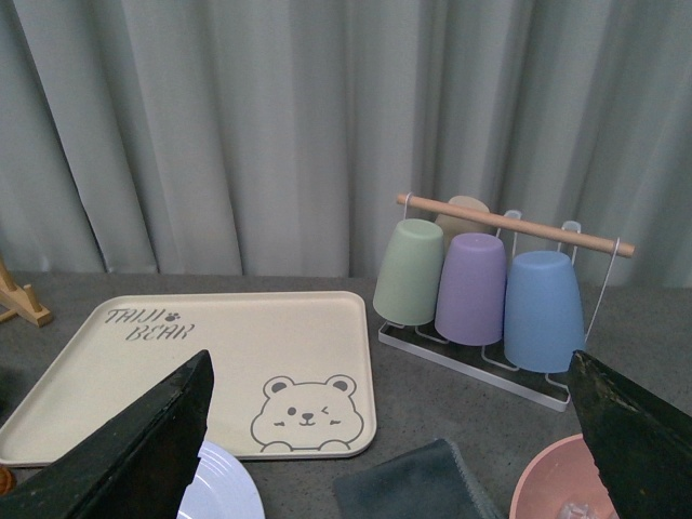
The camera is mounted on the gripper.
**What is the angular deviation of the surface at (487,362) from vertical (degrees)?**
81

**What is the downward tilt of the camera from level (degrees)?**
29

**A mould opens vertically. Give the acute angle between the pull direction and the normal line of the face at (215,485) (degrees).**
27

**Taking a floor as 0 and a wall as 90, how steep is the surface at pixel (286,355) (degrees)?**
2

